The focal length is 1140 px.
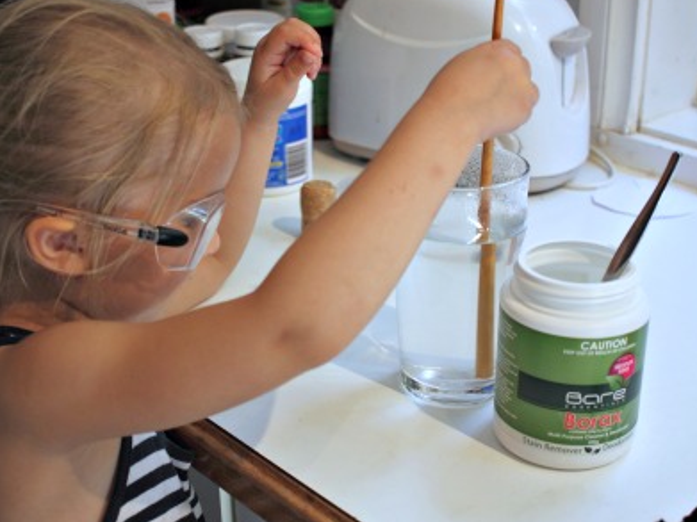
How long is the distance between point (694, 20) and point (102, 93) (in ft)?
2.92

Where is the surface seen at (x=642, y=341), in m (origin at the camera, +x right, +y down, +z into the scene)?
(0.21, 0.06, 0.80)

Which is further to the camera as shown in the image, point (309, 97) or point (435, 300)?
point (309, 97)

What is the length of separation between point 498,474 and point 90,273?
328 millimetres

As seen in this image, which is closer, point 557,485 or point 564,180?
point 557,485

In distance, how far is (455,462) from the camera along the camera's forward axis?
85cm

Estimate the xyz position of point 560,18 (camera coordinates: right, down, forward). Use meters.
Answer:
(0.24, -0.27, 1.28)

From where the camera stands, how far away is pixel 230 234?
1054mm

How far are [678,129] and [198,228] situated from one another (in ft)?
2.58

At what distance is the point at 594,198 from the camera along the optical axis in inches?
51.2

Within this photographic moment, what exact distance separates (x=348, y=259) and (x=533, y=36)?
663 millimetres

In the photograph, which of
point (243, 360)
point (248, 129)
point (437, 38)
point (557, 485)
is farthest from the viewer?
point (437, 38)

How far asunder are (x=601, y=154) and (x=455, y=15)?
28cm

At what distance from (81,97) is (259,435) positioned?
11.7 inches

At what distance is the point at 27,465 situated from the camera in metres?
0.79

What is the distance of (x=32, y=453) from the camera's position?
0.78m

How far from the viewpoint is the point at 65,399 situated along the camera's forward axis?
2.35 ft

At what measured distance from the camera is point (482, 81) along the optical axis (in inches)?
28.6

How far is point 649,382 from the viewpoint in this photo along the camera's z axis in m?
0.94

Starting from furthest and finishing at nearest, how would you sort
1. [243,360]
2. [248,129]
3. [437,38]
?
[437,38], [248,129], [243,360]

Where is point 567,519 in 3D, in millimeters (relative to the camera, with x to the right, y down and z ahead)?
(149, 176, 779)

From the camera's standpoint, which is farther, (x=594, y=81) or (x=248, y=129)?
(x=594, y=81)

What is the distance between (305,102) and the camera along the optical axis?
1.32 meters
